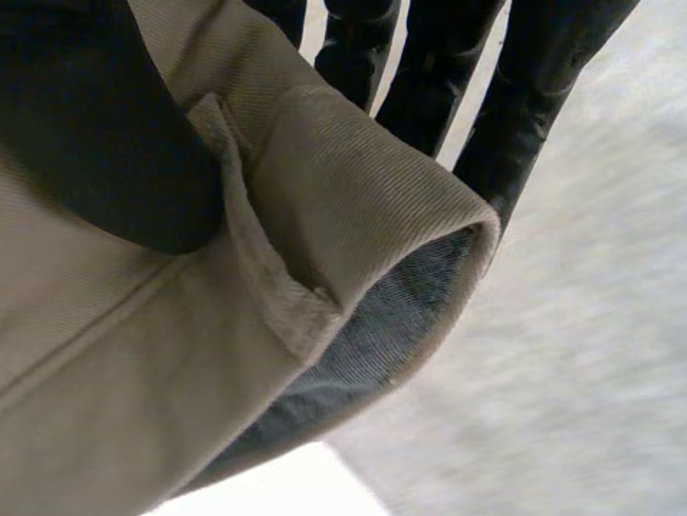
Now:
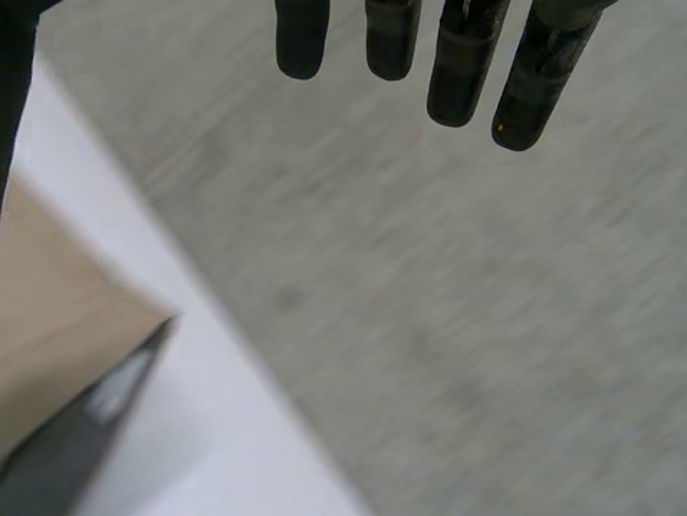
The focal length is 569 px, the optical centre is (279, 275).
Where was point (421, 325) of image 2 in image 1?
[429, 383]
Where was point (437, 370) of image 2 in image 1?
[447, 417]
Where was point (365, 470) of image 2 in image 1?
[403, 505]
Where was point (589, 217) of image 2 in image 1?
[544, 285]
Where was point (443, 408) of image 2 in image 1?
[457, 448]
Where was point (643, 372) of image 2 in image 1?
[607, 402]
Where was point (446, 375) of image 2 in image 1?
[455, 421]
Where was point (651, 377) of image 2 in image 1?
[614, 404]
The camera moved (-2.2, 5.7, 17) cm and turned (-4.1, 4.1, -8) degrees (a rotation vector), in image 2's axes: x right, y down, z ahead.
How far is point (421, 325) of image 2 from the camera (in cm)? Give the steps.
Same point in image 1: (429, 383)
Lens distortion: small
Without the rotation = (429, 383) rotated by (4.1, -4.1, 8) degrees = (372, 357)
Shift in x = 372 - 421 = -49 px
Pixels from centre = 372 - 279 = 93 px
Depth = (focal length * move right - pixels from centre * move ahead) / shift = (569 * (-2.2) - 93 * 17) / (-49) = (-1251.8 - 1581) / (-49) = -2832.8 / (-49) = 57.8 cm
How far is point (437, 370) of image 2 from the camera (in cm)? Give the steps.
Same point in image 1: (447, 417)
Lens distortion: small
Without the rotation = (447, 417) rotated by (4.1, -4.1, 8) degrees = (384, 391)
Shift in x = 384 - 437 = -53 px
Pixels from centre = 384 - 279 = 105 px
Depth = (focal length * move right - pixels from centre * move ahead) / shift = (569 * (-2.2) - 105 * 17) / (-53) = (-1251.8 - 1785) / (-53) = -3036.8 / (-53) = 57.3 cm
